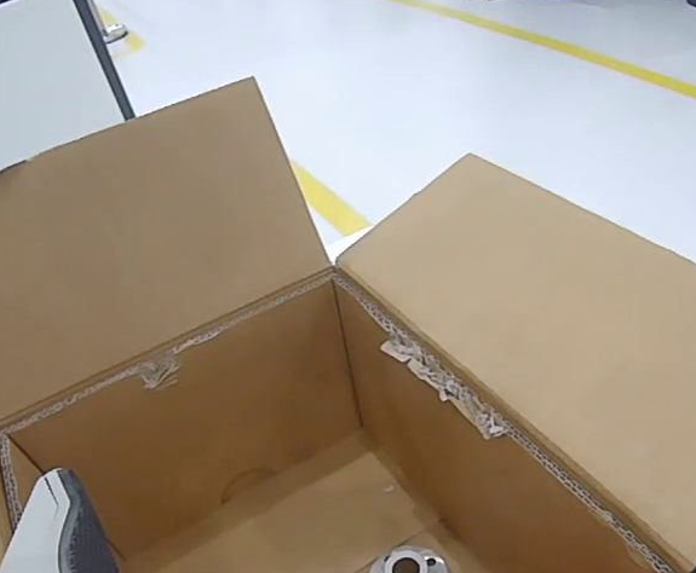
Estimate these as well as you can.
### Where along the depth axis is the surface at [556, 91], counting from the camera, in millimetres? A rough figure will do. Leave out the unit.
2491

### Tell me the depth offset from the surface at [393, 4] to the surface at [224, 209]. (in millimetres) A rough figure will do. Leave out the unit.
-3147

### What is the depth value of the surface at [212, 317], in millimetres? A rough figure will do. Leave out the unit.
385

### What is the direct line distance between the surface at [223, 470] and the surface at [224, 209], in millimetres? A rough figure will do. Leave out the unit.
194

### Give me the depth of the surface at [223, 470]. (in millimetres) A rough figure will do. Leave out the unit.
433

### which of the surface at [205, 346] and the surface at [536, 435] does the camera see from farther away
surface at [205, 346]

